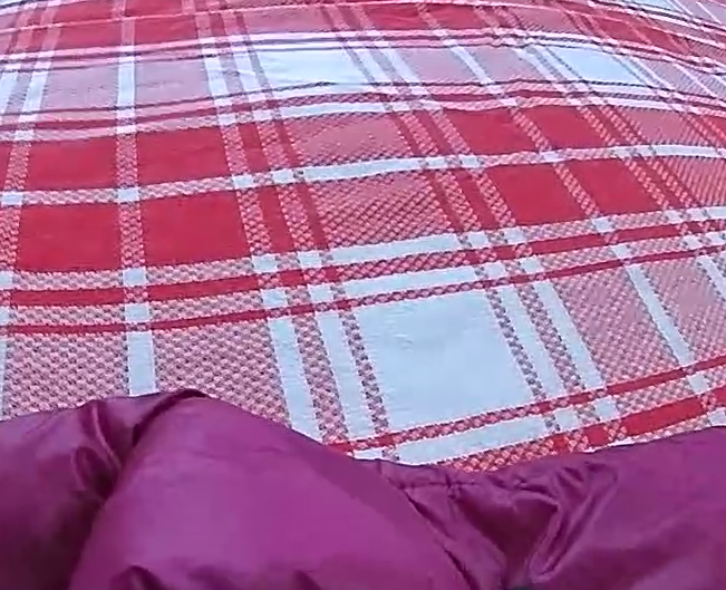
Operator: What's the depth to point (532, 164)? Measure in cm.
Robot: 25.1 cm
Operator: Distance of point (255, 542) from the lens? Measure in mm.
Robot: 80 mm
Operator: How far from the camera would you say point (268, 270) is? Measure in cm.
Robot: 18.9 cm
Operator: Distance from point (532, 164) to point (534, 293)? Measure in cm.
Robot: 7.1 cm
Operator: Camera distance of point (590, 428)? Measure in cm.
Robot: 16.8 cm
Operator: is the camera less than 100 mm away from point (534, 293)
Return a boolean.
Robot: false
